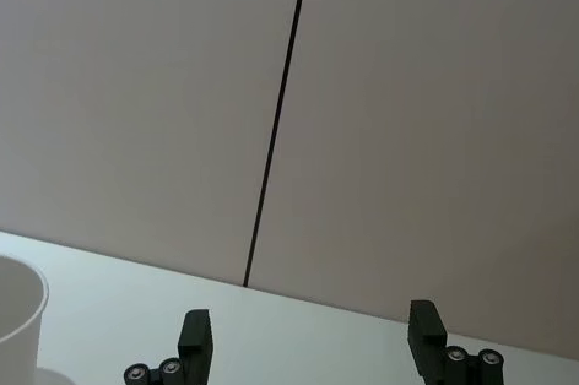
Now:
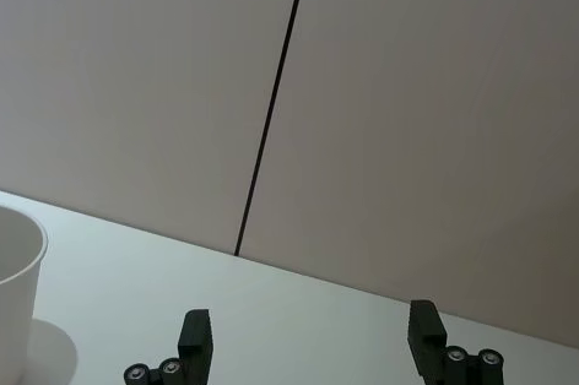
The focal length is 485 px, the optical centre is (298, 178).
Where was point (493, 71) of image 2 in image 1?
[501, 86]
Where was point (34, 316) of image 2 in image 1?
[38, 367]
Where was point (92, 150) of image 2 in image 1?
[92, 186]
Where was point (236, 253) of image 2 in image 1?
[245, 284]
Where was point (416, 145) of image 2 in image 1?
[425, 165]
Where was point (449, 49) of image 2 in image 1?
[454, 66]
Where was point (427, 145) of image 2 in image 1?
[436, 164]
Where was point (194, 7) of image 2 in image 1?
[190, 37]
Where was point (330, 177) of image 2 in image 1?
[338, 201]
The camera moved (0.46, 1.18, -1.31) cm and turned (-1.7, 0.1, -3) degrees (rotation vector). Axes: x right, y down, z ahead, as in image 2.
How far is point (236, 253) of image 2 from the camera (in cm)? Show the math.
Match in image 1: (245, 284)
Lens distortion: small
Corrected for the turn = (245, 284) rotated by (1.7, -0.1, 3) degrees = (239, 266)
Disparity in y = 266 - 253 = 13 px
Pixels from centre = 266 - 178 = 88 px
Depth = (focal length * move down - pixels from centre * move ahead) / disparity = (485 * 1.18 - 88 * (-1.31)) / 13 = (572.3 - (-115.28)) / 13 = 687.58 / 13 = 52.9 cm
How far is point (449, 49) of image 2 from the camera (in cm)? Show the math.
Match in image 1: (454, 66)
Lens distortion: small
Corrected for the turn = (454, 66) rotated by (1.7, -0.1, 3) degrees = (460, 59)
Disparity in x = 460 - 449 = 11 px
Pixels from centre = 460 - 298 = 162 px
Depth = (focal length * move right - pixels from centre * move ahead) / disparity = (485 * 0.46 - 162 * (-1.31)) / 11 = (223.1 - (-212.22)) / 11 = 435.32 / 11 = 39.6 cm
